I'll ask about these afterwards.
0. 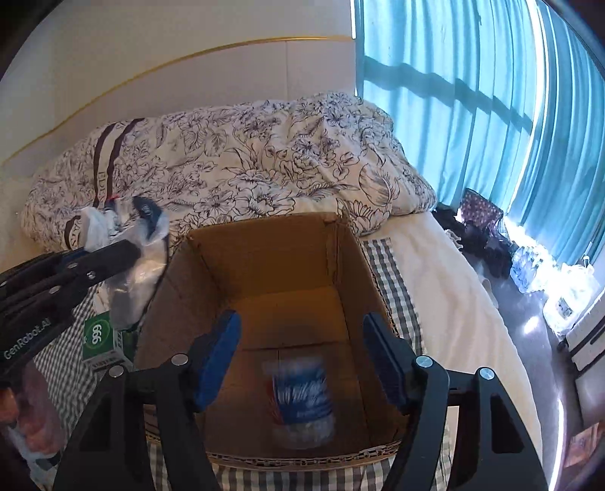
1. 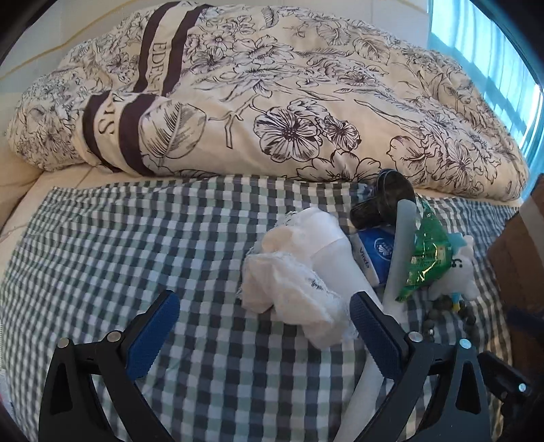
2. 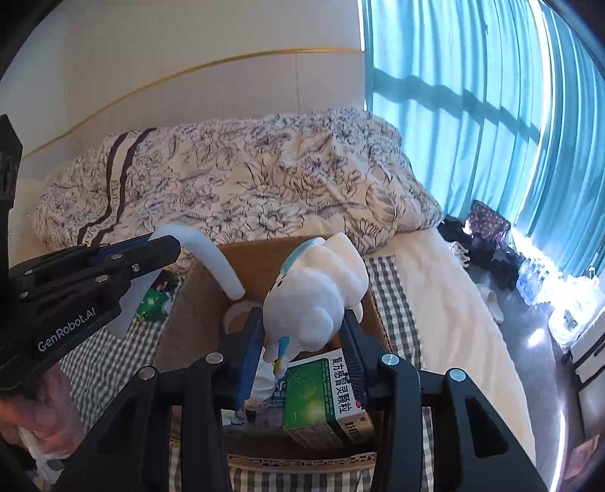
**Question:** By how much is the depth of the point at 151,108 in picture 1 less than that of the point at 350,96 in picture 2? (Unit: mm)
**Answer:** 743

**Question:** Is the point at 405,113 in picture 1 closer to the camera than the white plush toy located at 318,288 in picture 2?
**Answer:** no

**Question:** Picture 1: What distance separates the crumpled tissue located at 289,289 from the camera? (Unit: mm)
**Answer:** 115

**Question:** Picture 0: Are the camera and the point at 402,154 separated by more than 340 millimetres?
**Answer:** yes

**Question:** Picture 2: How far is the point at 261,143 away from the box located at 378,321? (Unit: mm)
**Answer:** 606

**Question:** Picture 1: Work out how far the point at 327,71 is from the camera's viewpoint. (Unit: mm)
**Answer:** 282

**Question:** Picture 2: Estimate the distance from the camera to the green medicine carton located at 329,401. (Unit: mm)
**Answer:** 182

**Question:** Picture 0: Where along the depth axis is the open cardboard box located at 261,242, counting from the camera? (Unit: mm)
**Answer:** 318

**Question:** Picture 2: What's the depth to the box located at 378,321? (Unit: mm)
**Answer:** 213

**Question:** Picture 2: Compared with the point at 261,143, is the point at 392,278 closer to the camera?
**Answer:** yes

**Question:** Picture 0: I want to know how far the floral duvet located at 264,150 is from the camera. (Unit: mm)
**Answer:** 553

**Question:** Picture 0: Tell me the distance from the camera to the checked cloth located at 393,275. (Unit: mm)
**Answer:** 407

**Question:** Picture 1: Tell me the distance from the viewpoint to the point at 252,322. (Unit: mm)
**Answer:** 145

